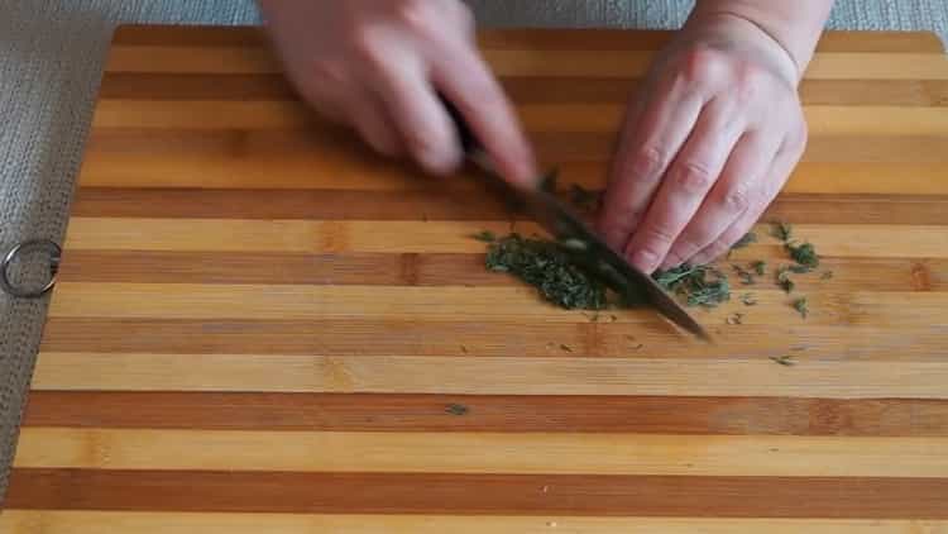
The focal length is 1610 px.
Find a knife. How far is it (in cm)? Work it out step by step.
Location: (578, 235)
Edges: (441, 99), (709, 339)
Size in pixels = sqrt((709 - 441)**2 + (339 - 99)**2) = 360 px
True size ~ 21.0 cm
Depth = focal length * true size / size in pixels = 1610 * 21.0 / 360 = 93.9 cm
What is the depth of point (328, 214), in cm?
97.6
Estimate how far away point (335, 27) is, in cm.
93.5
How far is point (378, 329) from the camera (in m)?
0.927
